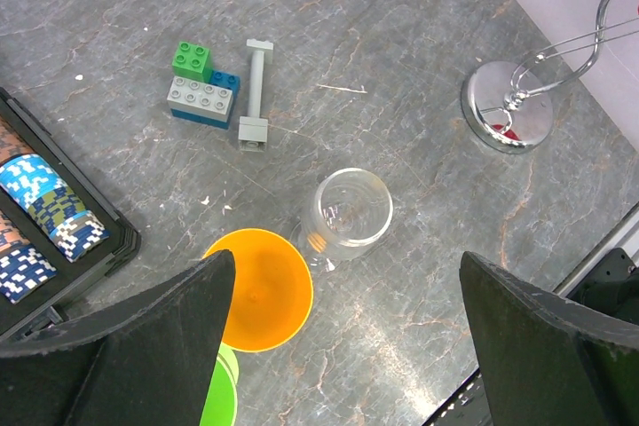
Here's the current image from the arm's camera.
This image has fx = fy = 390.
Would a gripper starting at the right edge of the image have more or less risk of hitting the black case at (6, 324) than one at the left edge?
less
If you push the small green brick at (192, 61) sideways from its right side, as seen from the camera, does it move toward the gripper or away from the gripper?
away from the gripper
